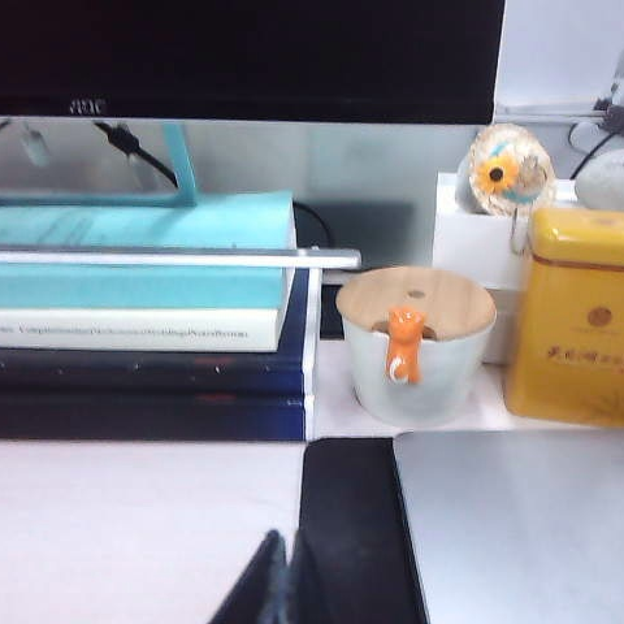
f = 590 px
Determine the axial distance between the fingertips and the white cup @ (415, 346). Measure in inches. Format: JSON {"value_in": 8.5}
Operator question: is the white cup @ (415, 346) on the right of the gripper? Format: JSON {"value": true}
